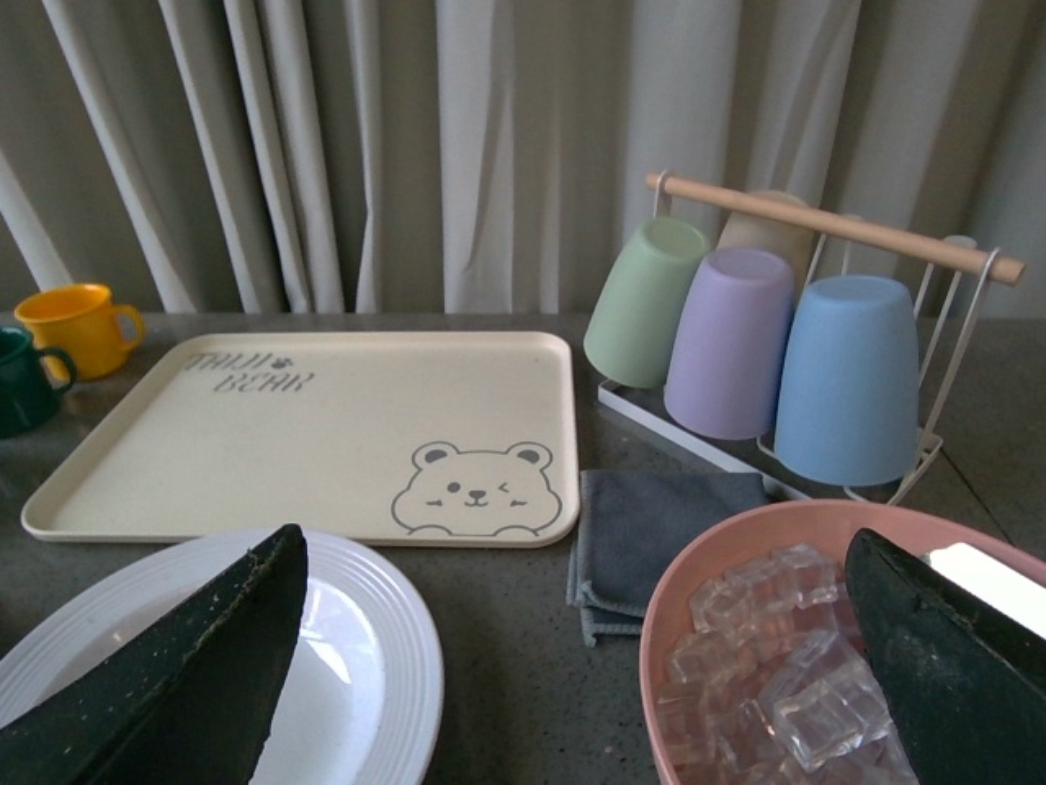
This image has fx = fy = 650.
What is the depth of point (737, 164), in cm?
58.0
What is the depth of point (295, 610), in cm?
9.5
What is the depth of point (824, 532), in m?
0.304
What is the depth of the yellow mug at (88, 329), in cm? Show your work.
Actual span ≈ 9.8 cm
Endpoints: (41, 293), (127, 358)
Span in the image = √((127 − 41)² + (358 − 293)²) = 108 px
Depth = focal length × actual span / span in the image = 650 × 9.8 / 108 = 59.0 cm
